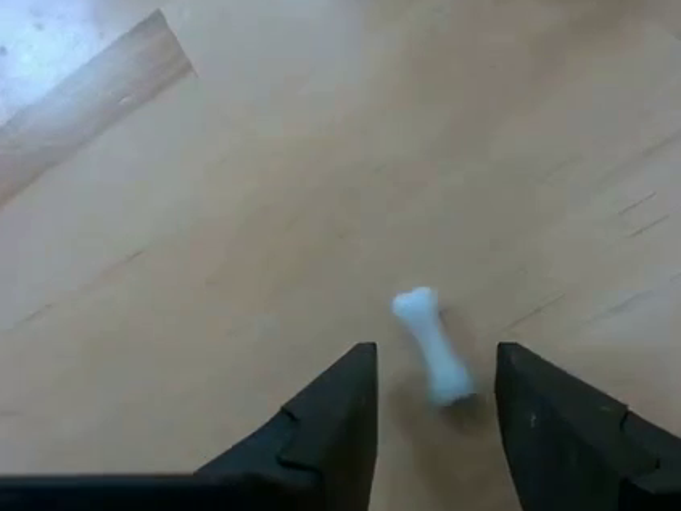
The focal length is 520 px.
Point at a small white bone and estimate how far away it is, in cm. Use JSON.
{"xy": [416, 311], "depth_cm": 11.4}
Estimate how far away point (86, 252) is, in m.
0.134
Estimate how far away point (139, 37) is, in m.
0.138
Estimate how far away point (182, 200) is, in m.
0.129
